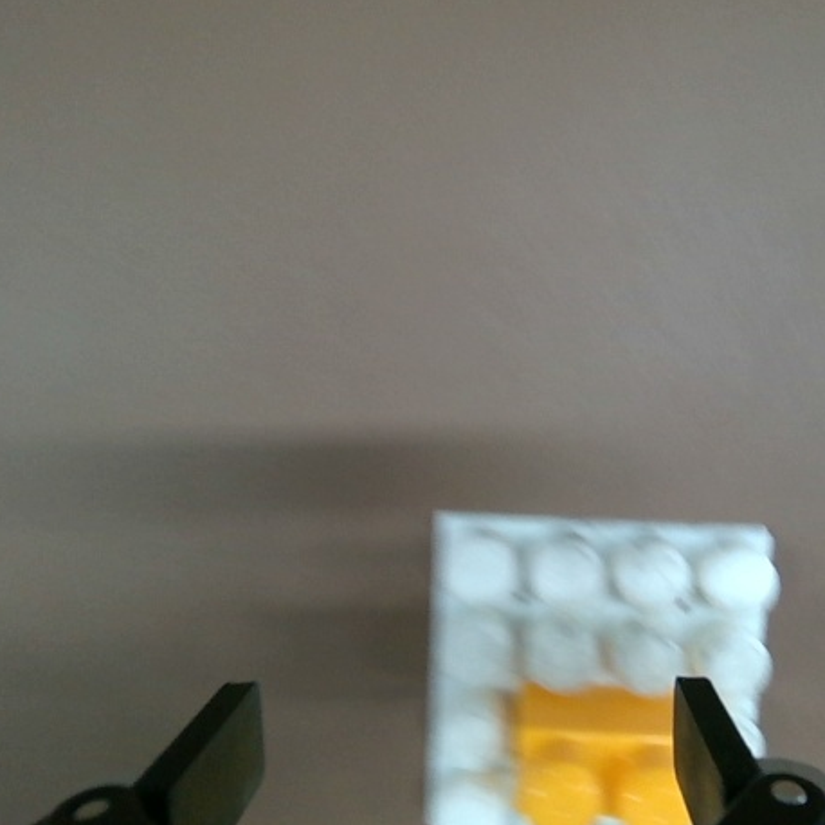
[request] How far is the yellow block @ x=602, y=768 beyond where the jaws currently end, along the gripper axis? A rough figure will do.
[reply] roughly 6 cm
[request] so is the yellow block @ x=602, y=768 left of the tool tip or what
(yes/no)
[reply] no
